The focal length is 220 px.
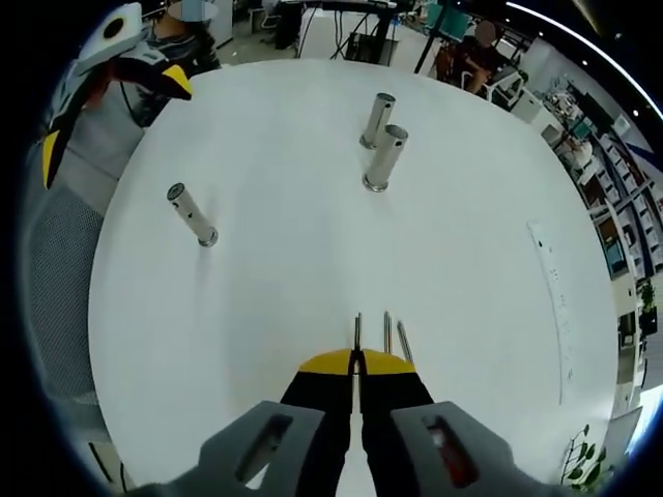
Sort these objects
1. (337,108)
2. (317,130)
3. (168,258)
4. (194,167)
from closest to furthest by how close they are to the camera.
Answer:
(168,258)
(194,167)
(317,130)
(337,108)

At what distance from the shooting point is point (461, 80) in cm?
128.6

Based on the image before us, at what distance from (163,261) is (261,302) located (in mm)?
100

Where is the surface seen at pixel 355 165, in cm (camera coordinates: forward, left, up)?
(21.2, -1.0, 9.0)

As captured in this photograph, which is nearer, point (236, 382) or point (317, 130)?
point (236, 382)

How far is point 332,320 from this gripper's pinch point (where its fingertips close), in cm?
3.2

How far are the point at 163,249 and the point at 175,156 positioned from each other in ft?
0.406

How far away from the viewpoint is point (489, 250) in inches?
7.98

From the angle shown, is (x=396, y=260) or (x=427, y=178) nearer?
(x=396, y=260)

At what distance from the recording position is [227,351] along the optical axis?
12.7cm

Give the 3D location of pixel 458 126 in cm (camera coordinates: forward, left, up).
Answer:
(30.3, -19.8, 22.1)

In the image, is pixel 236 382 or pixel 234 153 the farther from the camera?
pixel 234 153

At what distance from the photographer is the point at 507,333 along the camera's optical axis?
16.8cm

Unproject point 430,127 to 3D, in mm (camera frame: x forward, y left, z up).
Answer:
(276, -128, 189)

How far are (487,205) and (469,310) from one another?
14.2 cm

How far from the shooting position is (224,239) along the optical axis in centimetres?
15.8

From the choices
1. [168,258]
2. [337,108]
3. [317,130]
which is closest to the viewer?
[168,258]

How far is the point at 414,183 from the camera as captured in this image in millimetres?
217

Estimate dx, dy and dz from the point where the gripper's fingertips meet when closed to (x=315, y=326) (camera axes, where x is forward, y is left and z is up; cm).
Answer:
(2.1, 2.5, 1.0)

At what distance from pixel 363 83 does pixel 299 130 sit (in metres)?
0.201

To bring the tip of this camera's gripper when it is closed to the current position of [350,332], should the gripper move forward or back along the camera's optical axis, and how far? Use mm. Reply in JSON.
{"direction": "forward", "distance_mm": 23}

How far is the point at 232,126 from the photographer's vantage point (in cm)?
21.2

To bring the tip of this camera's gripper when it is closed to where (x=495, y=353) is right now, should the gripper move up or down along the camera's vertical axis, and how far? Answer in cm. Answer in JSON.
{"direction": "down", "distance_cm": 3.5}

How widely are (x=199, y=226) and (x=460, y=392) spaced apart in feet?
0.805

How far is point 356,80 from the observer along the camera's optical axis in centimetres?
30.9

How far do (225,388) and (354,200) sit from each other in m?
0.187

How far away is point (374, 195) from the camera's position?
0.200m
